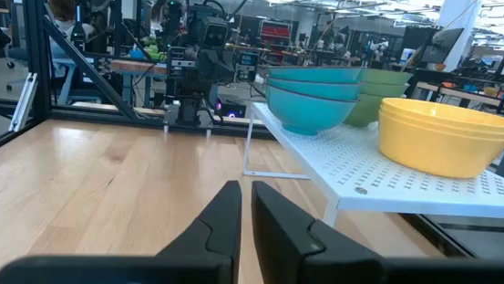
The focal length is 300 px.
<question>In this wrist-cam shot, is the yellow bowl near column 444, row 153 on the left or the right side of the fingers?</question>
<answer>Right</answer>
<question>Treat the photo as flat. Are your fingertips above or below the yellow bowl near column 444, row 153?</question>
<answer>Below</answer>
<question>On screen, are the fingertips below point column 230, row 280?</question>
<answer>No</answer>
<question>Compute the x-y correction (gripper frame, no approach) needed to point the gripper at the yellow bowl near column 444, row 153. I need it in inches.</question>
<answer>8.5 inches right and 1.9 inches down</answer>
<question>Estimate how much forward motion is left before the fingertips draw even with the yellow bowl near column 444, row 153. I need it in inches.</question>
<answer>6.7 inches</answer>
